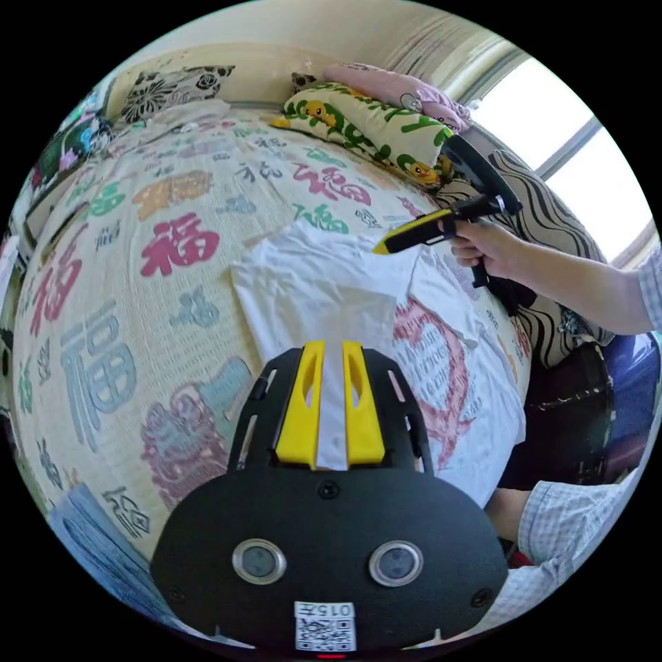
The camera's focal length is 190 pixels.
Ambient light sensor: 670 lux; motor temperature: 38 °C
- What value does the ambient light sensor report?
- 670 lux
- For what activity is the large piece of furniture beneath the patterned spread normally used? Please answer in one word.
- Sleeping
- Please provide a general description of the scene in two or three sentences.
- A wide-angle view shows a bed covered with a pale spread bearing colourful Chinese characters, with a white T-shirt with a red printed design laid out on it. A black and yellow gripper is in the foreground, and a person's hand holds a similar device on the right. Several patterned pillows rest near a bright window.
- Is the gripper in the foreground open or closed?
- It is slightly open.
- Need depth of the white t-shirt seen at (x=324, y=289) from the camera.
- 28.1 cm
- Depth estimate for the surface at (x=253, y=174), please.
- 33.7 cm
